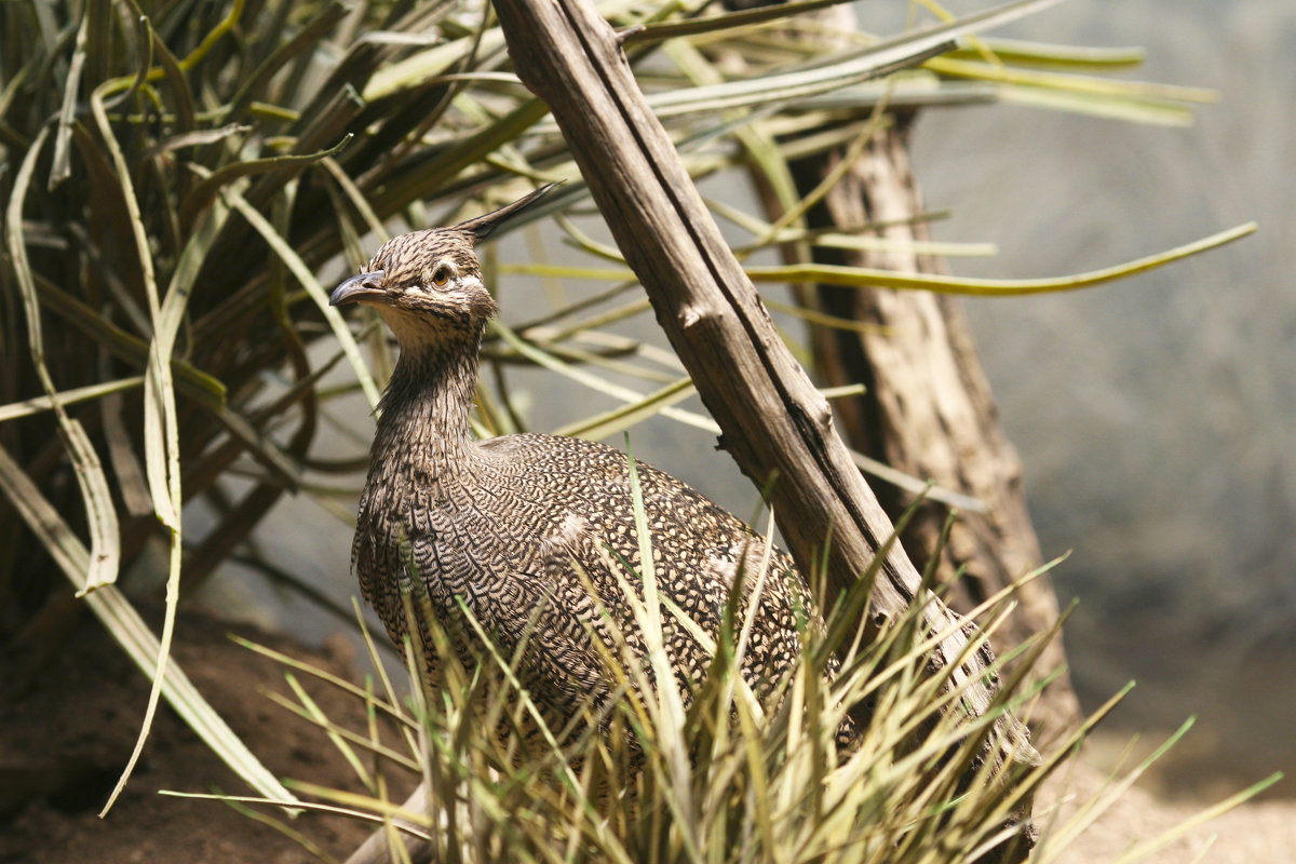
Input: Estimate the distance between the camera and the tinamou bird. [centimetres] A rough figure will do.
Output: It's about 56 cm away.
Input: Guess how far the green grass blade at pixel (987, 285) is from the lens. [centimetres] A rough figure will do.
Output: The camera is 58 cm from the green grass blade at pixel (987, 285).
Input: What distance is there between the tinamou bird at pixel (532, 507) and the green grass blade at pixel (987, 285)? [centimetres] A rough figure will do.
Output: It's about 21 cm.
